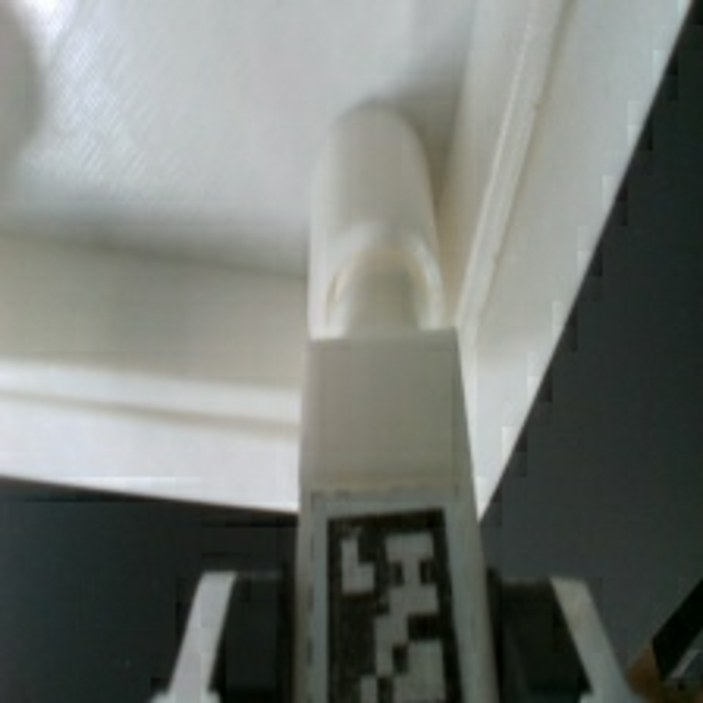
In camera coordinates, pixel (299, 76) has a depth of 0.12 meters.
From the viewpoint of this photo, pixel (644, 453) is 0.20 meters away.
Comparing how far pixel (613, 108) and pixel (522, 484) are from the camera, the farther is pixel (522, 484).
